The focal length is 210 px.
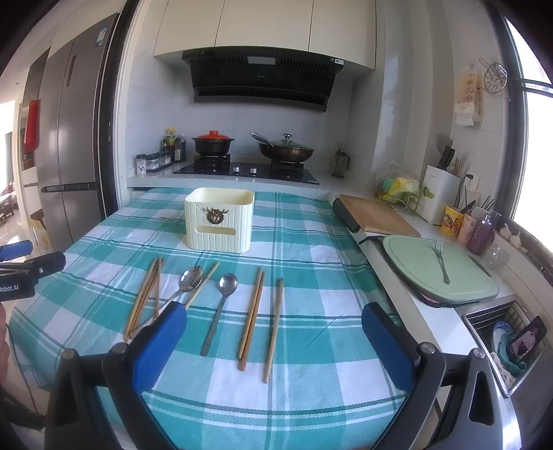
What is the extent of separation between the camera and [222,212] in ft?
1.501

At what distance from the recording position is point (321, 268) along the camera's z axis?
490 mm

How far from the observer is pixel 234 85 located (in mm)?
1045

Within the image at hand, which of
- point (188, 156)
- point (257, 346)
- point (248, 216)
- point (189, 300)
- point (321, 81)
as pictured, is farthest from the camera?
point (188, 156)

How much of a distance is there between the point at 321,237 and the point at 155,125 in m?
1.205

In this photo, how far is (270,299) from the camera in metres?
0.388

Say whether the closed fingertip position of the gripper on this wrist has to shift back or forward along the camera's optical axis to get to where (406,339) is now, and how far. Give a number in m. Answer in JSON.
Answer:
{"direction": "back", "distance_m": 0.058}

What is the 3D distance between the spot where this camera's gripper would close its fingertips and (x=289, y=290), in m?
0.293

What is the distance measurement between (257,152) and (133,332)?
1359 millimetres

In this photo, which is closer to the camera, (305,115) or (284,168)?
(284,168)

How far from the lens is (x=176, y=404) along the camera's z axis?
0.183m

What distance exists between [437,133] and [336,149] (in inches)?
30.02

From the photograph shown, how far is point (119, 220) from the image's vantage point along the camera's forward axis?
597 mm

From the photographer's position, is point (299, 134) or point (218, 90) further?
point (299, 134)

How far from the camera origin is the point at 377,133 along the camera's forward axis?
87.6 centimetres

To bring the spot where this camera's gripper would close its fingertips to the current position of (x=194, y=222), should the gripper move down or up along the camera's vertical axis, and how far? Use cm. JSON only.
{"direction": "up", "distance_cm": 7.6}

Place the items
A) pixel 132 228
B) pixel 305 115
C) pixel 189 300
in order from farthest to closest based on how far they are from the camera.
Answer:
pixel 305 115 > pixel 132 228 > pixel 189 300

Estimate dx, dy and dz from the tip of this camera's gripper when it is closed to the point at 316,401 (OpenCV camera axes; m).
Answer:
(0.055, 0.173, 0.085)

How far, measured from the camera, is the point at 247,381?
9.26 inches

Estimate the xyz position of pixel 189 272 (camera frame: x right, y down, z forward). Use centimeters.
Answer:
(-16.6, 6.6, 39.8)

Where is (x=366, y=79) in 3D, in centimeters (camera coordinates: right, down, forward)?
(55.8, -95.7, 90.7)

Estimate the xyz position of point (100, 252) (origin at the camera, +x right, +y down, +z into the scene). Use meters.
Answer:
(-0.460, 0.033, 0.427)

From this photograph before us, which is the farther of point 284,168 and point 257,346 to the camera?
point 284,168

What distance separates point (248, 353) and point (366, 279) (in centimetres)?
32.2

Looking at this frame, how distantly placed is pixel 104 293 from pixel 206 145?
96.2cm

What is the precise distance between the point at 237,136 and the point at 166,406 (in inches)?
58.36

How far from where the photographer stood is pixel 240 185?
921mm
